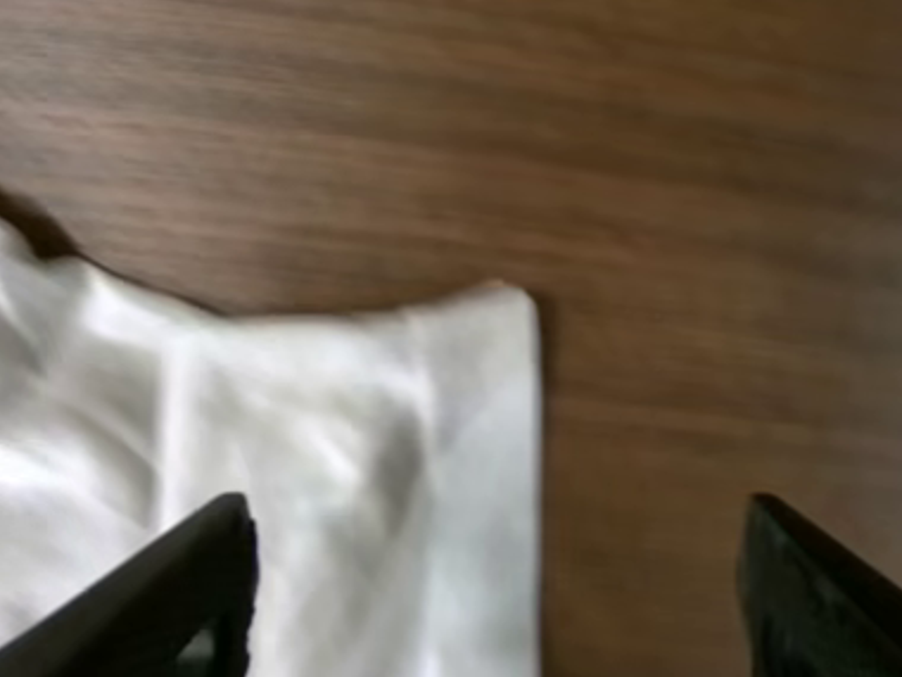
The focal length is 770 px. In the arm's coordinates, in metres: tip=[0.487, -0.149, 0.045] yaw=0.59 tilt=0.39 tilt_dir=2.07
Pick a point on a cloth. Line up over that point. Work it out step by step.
Cloth: at (5, 409)
Where the gripper would land: (490, 418)
Error right in the image ≈ -0.093 m
Error up in the image ≈ 0.002 m
Image right, in the arm's axes = (cos(yaw), sin(yaw)) = (cos(0.59), sin(0.59)) = (0.831, 0.556)
Image up, in the arm's axes = (-sin(yaw), cos(yaw)) = (-0.556, 0.831)
Move = error right × image right + error up × image up = -0.093 × (0.831, 0.556) + 0.002 × (-0.556, 0.831) = (-0.078, -0.050) m
New position = tip + move = (0.487, -0.149) + (-0.078, -0.050) = (0.409, -0.199) m
Distance to move = √((-0.078)² + (-0.050)²) = 0.093 m
Lined up already (within 0.02 m)? 0.093 ≥ 0.02, so no
